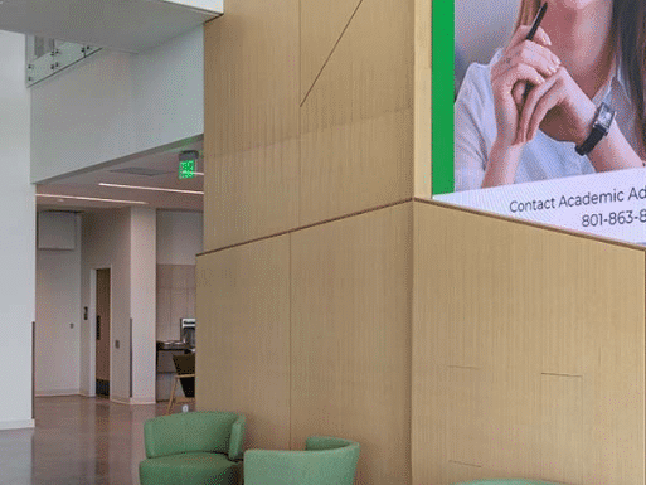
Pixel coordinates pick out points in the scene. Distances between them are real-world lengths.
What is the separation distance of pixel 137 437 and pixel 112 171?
3461mm

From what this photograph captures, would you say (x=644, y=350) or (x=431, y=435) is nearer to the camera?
(x=644, y=350)

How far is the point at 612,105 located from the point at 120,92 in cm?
778

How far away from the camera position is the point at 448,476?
22.8 feet

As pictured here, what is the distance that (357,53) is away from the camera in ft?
26.5

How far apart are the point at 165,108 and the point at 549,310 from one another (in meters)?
6.32

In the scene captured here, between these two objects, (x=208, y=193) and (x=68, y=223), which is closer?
(x=208, y=193)

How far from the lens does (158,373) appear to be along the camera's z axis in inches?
753

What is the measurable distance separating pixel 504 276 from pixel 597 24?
1622mm

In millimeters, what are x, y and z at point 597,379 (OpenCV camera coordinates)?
(1550, 774, 5909)

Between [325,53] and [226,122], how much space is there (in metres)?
1.96

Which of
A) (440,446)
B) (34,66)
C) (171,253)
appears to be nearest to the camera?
(440,446)

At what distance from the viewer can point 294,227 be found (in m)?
8.97

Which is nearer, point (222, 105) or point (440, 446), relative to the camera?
point (440, 446)

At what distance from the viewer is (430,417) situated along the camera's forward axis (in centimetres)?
715

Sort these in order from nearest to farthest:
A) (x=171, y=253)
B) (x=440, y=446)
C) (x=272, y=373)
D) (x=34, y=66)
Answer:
(x=440, y=446)
(x=272, y=373)
(x=34, y=66)
(x=171, y=253)

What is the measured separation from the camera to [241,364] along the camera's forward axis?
980 centimetres

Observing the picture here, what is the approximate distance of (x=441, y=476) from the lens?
7025 millimetres

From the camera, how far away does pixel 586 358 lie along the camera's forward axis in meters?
5.99

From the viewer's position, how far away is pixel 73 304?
2052 cm

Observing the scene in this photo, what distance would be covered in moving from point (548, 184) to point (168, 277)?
1399cm

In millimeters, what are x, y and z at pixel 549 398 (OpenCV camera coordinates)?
(1348, 928, 6241)

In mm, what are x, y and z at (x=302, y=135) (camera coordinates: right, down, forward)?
(-155, -873, 8819)
